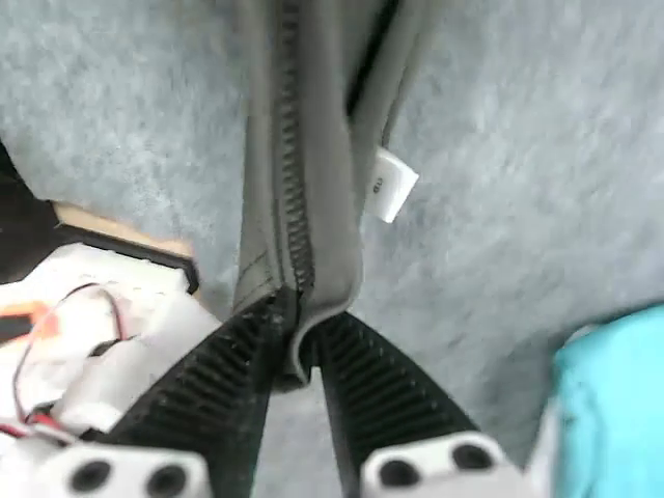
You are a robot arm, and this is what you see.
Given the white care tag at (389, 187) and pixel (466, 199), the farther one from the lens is pixel (466, 199).
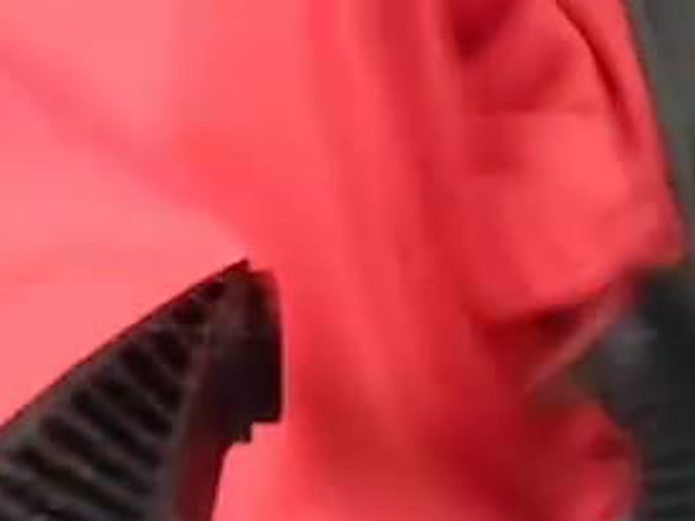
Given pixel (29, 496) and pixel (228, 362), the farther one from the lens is pixel (228, 362).
